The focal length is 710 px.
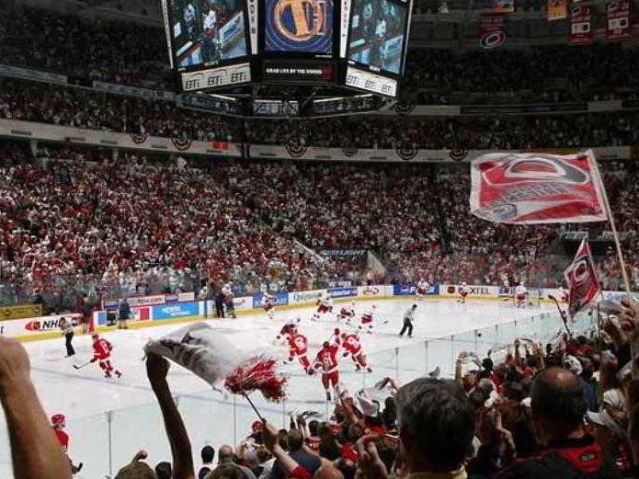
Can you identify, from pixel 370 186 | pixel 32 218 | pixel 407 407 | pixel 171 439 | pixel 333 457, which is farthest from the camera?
pixel 370 186

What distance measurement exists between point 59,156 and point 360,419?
32.6m

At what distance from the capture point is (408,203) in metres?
46.0

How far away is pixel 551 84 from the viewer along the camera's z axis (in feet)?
159

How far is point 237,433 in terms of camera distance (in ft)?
33.5

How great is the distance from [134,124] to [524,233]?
2319 cm

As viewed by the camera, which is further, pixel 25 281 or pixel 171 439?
pixel 25 281

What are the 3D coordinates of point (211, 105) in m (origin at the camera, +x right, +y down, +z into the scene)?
(-3.15, -3.89, 20.69)

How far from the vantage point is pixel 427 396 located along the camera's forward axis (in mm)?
2361

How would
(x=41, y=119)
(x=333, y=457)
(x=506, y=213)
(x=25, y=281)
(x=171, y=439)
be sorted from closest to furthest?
(x=171, y=439) → (x=333, y=457) → (x=506, y=213) → (x=25, y=281) → (x=41, y=119)

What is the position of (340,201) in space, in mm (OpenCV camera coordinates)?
(1355, -2409, 45374)

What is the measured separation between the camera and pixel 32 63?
3554 cm

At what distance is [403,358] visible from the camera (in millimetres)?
13885

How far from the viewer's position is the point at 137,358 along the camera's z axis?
19411 mm

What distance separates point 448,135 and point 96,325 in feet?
103

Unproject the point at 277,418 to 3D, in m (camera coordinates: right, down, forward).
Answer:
(-0.70, 2.97, 11.74)

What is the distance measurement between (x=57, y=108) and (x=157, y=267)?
487 inches

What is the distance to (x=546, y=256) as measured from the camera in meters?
36.2

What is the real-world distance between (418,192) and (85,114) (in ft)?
70.5

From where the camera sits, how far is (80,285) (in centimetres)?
2446

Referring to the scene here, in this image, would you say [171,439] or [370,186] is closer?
[171,439]

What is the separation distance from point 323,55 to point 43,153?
81.2ft

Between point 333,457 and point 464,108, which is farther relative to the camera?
point 464,108
